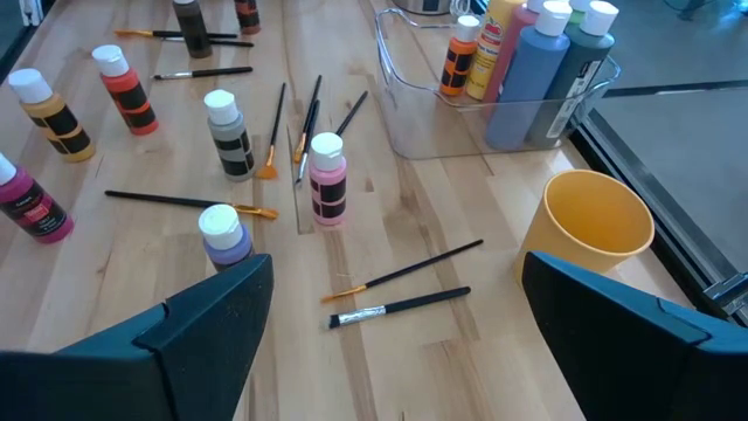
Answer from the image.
- How far is the magenta bottle seen at [21, 192] from the end of the gripper fingers in centimetres?
= 36.5
- In its own camera frame, must the tool tip rise or drop to point straight at the yellow bottle seen at [49, 114]?
= up
- Should the arm shift up or down, in the image from its camera, to be aimed at the red bottle seen at [123, 89]?
= up
- how far till the fingertips are even with the grey-labelled bottle seen at [229, 133]
(Unit: centimetres)
= 27.2
- Distance from the jaw tips to the pink bottle seen at [327, 177] along the approach axis in centimetres?
= 22.5
- How deep is the red bottle seen at [123, 89] relative to the fingertips, in the gripper's pointing direction in centimetres?
= 32.8
- Along the approach axis only, how far from the fingertips to the yellow bottle seen at [49, 114] in centimetres?
= 28.6
- Along the approach axis only, how far from the fingertips to the purple bottle seen at [224, 234] in centimetres?
= 14.3
